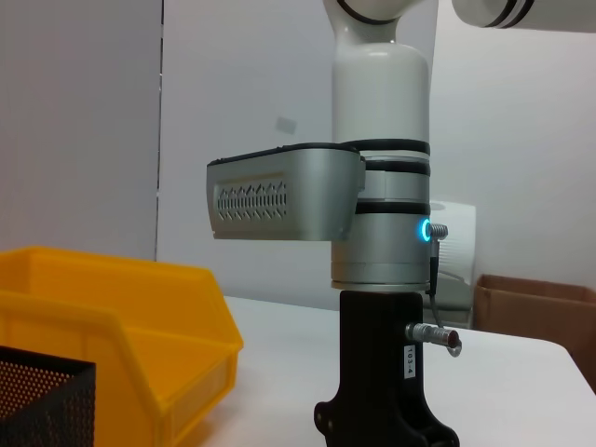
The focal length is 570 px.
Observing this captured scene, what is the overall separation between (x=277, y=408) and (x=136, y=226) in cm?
41.9

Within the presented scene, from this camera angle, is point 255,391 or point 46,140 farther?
point 46,140

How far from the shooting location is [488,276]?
2596 millimetres

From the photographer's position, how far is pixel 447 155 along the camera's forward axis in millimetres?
2570

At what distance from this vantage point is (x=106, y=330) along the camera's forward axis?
14.10 inches

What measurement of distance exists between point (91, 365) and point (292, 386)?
0.284m

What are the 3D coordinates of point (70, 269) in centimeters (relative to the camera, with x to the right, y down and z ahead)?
(-19.8, 3.9, 51.1)

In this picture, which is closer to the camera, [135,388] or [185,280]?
[135,388]

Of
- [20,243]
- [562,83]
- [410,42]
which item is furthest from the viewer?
[562,83]

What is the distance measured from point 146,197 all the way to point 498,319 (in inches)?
75.43

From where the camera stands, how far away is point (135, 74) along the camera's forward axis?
31.23 inches

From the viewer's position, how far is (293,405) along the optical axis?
20.07 inches

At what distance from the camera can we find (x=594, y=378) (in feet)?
7.581

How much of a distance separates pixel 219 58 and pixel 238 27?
2.06 inches

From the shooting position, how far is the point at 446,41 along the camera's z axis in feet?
8.226

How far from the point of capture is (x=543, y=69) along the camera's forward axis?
2.448 metres

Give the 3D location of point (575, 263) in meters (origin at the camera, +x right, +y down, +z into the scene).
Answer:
(1.247, 0.162, 2.524)

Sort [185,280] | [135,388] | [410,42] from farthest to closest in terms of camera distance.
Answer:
1. [410,42]
2. [185,280]
3. [135,388]

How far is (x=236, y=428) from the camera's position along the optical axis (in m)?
0.462

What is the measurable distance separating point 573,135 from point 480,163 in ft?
1.290

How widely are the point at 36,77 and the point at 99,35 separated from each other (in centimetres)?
13.3

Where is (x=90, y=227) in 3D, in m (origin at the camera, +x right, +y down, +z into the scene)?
(-0.252, 0.002, 0.716)

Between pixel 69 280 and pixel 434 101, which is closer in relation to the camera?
pixel 69 280
